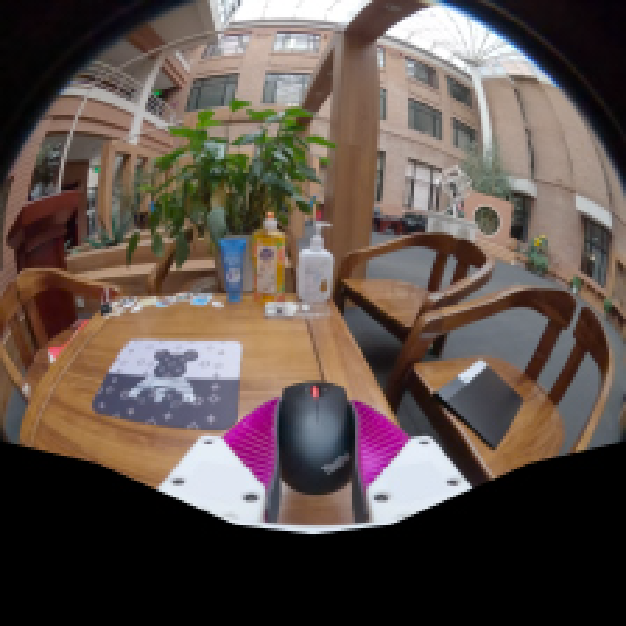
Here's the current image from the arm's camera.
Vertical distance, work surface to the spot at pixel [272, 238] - 16.3 cm
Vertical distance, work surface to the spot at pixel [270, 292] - 2.8 cm
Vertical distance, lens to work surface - 26.2 cm
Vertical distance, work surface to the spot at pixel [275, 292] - 2.9 cm
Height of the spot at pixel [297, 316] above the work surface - 0.0 cm
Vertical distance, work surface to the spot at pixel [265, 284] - 4.7 cm
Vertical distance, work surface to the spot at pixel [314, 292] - 2.8 cm
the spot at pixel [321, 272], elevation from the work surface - 8.0 cm
